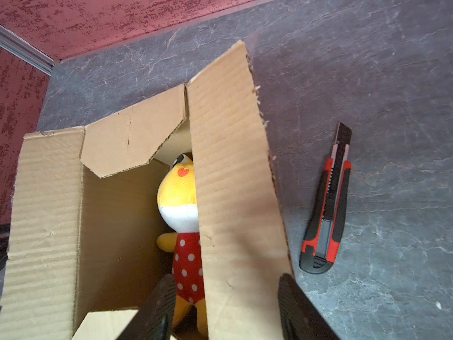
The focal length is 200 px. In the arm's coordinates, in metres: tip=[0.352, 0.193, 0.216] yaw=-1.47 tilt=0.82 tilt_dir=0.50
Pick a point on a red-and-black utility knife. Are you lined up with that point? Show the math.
Red-and-black utility knife: pixel (325, 228)
Where the gripper would land if lowered vertically: (279, 250)
Gap right in the picture ≈ 0.061 m
Gap up in the picture ≈ 0.027 m
Picture right, in the arm's axes = (cos(yaw), sin(yaw)) = (cos(-1.47), sin(-1.47)) = (0.101, -0.995)
Picture up, in the arm's axes = (-sin(yaw), cos(yaw)) = (0.995, 0.101)
Move = gap right × picture right + gap up × picture up = 0.061 × (0.101, -0.995) + 0.027 × (0.995, 0.101) = (0.033, -0.058) m
Target = tip + move = (0.352, 0.193) + (0.033, -0.058) = (0.385, 0.135) m
Distance to move = √(0.033² + (-0.058)²) = 0.067 m
Lined up (within 0.02 m)? 0.067 ≥ 0.02, so no
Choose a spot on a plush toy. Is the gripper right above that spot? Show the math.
Plush toy: pixel (177, 190)
Where the gripper would land if lowered vertically: (279, 250)
Gap right in the picture ≈ -0.090 m
Gap up in the picture ≈ 0.066 m
Picture right, in the arm's axes = (cos(yaw), sin(yaw)) = (cos(-1.47), sin(-1.47)) = (0.101, -0.995)
Picture up, in the arm's axes = (-sin(yaw), cos(yaw)) = (0.995, 0.101)
Move = gap right × picture right + gap up × picture up = -0.090 × (0.101, -0.995) + 0.066 × (0.995, 0.101) = (0.057, 0.096) m
Target = tip + move = (0.352, 0.193) + (0.057, 0.096) = (0.409, 0.289) m
Distance to move = √(0.057² + 0.096²) = 0.112 m
Lined up (within 0.02 m)? 0.112 ≥ 0.02, so no
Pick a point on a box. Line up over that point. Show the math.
Box: pixel (87, 261)
Where the gripper would land if lowered vertically: (279, 250)
Gap right in the picture ≈ -0.153 m
Gap up in the picture ≈ -0.001 m
Picture right, in the arm's axes = (cos(yaw), sin(yaw)) = (cos(-1.47), sin(-1.47)) = (0.101, -0.995)
Picture up, in the arm's axes = (-sin(yaw), cos(yaw)) = (0.995, 0.101)
Move = gap right × picture right + gap up × picture up = -0.153 × (0.101, -0.995) + (-0.001) × (0.995, 0.101) = (-0.016, 0.152) m
Target = tip + move = (0.352, 0.193) + (-0.016, 0.152) = (0.336, 0.345) m
Distance to move = √((-0.016)² + 0.152²) = 0.153 m
Lined up before the move (within 0.02 m)? 0.153 ≥ 0.02, so no
